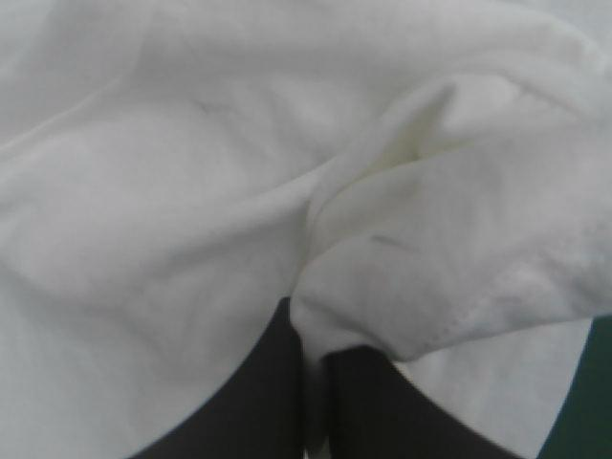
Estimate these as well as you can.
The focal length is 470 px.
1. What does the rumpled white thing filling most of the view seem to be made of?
It seems to be made of soft, thin fabric.
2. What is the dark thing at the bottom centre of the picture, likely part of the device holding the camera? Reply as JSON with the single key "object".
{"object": "gripper"}
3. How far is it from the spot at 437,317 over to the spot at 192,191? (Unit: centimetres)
roughly 7.2cm
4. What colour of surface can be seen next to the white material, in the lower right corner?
A dark green surface is next to the white material.
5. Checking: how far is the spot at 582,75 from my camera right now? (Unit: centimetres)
roughly 10.3cm
